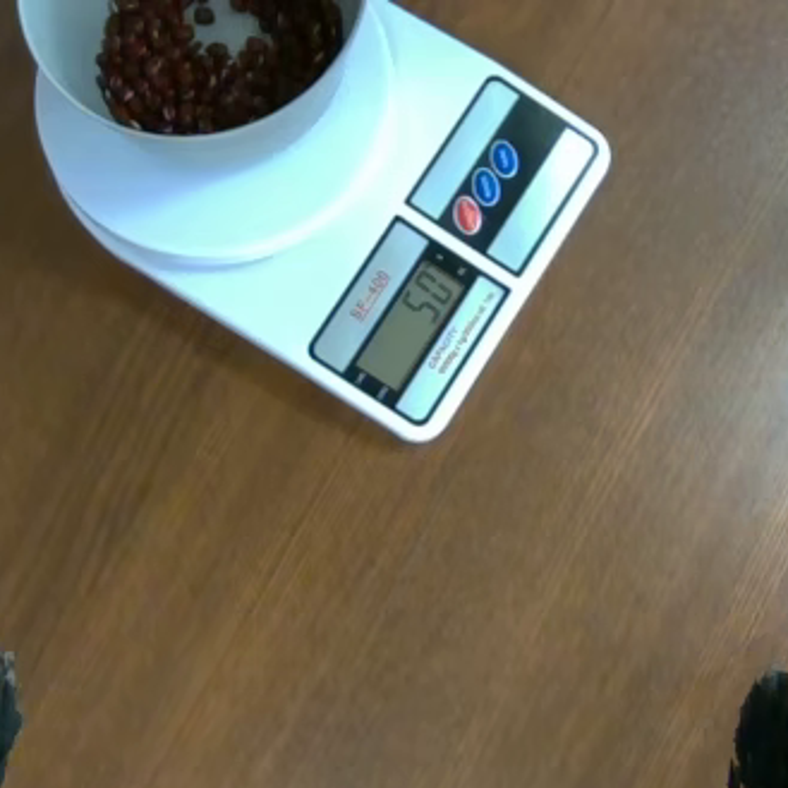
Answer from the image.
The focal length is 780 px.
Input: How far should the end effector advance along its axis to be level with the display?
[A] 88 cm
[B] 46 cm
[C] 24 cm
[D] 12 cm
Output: C
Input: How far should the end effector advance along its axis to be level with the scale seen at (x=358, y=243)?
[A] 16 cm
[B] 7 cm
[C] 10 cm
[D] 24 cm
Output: D
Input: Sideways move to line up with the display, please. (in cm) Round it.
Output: Right 2 cm
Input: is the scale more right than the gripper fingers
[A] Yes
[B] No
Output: B
